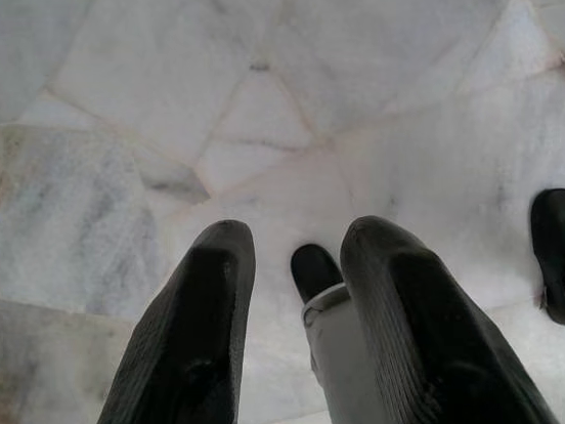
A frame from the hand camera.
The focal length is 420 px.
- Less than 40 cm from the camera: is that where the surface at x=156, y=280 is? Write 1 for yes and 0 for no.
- 0
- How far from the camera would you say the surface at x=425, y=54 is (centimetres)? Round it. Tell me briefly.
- 64 cm, roughly.
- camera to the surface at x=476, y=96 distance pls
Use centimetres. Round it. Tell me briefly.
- 64 cm.
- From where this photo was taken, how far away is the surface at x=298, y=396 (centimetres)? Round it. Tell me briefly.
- Maybe 68 cm.
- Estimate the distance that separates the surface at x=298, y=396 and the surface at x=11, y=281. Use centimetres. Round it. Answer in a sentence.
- That's roughly 53 cm.
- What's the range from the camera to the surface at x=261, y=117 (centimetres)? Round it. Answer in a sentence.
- The depth is 67 cm.
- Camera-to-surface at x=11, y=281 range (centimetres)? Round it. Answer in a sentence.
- Its depth is about 73 cm.
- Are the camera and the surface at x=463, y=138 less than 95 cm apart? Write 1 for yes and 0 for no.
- 1
